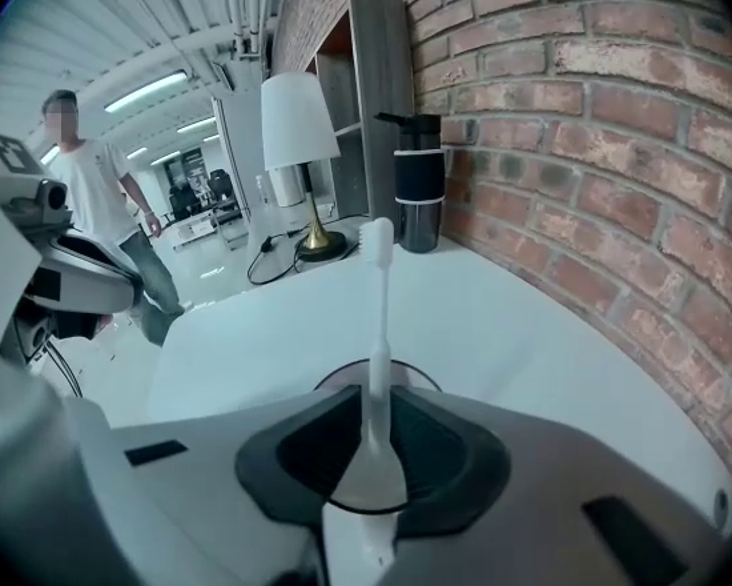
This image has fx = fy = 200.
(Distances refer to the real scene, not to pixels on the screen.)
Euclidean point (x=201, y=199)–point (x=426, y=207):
491.3 centimetres.
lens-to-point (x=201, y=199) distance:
329.2 centimetres.
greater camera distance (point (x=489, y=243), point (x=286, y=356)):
Point (x=489, y=243).
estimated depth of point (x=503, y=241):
30.8 centimetres.
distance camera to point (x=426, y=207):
32.9 centimetres.
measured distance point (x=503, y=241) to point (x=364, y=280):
25.7 centimetres.
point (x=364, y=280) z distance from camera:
34.3 centimetres.
